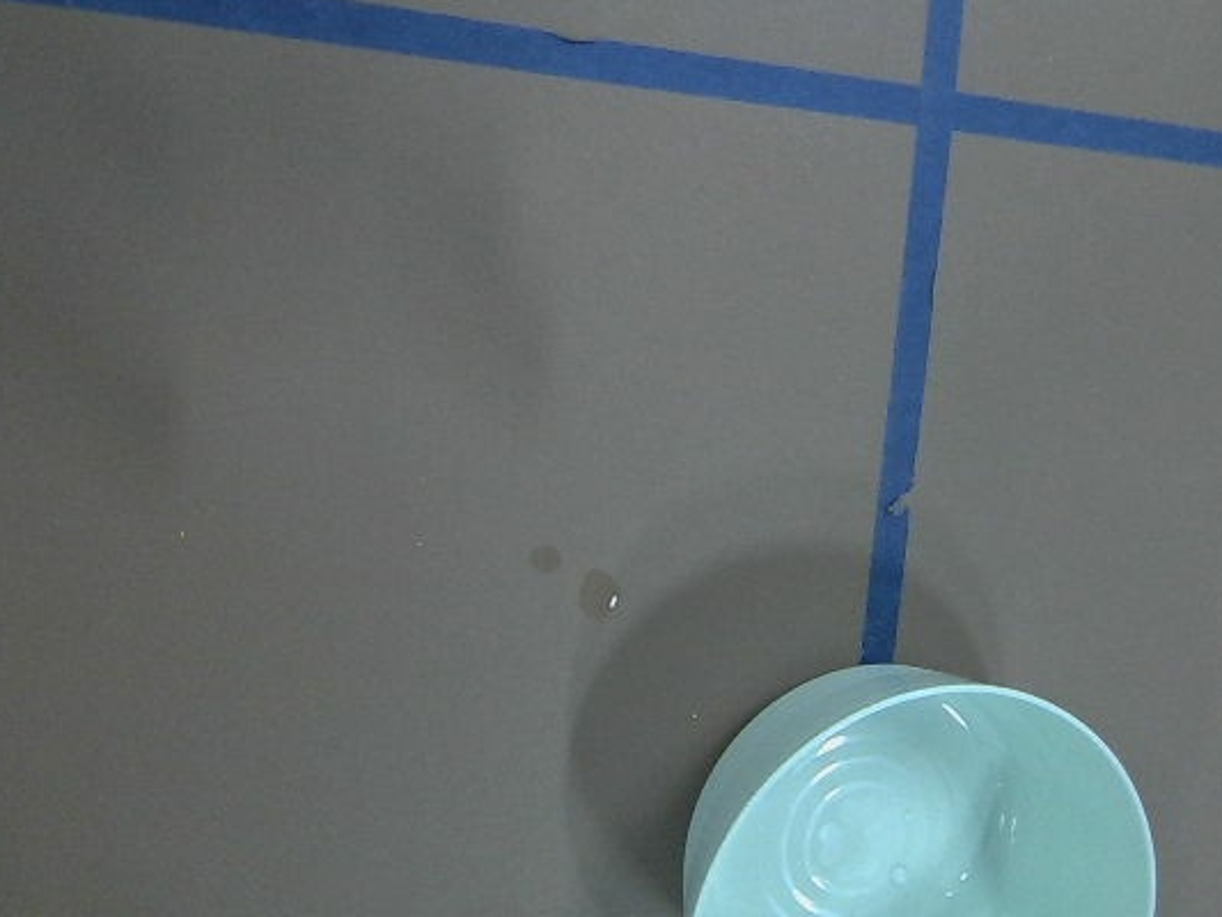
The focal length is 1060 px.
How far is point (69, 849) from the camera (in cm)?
23.9
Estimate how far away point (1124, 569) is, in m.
0.303
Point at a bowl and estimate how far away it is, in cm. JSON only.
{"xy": [895, 789], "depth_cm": 28.2}
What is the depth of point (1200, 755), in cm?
31.6
